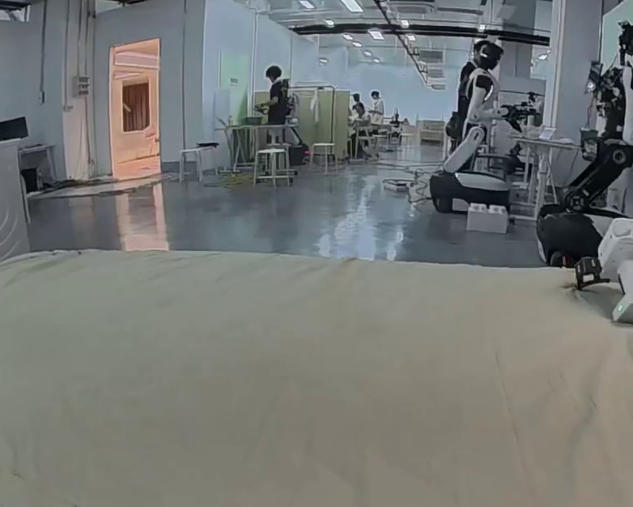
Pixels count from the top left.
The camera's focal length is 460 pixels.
In this image, the depth of point 516,308 is roughly 74 centimetres.
Point 115,199 appears at a camera distance of 552 centimetres.
From the viewpoint of this photo, point 125,367 is 60 centimetres away.
